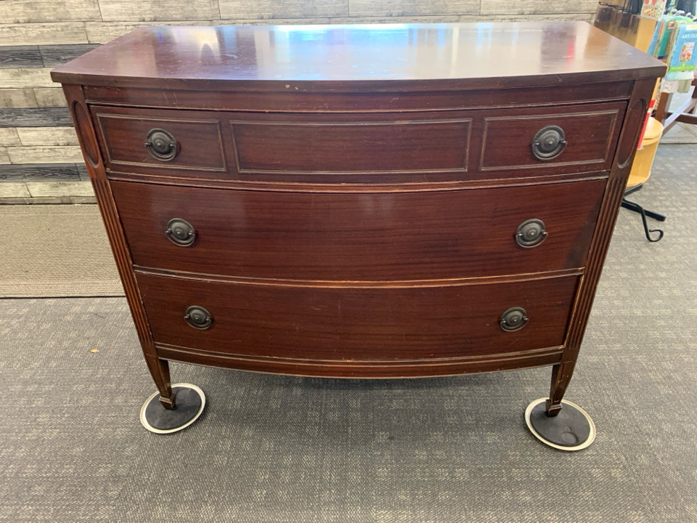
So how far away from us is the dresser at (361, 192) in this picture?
approximately 4.8 ft
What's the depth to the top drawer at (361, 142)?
approximately 4.6 ft
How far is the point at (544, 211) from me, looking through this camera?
approximately 4.9 ft
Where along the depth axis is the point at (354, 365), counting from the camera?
approximately 5.6 ft
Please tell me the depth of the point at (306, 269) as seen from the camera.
approximately 5.2 ft
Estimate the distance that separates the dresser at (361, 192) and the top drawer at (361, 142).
approximately 0.3 ft
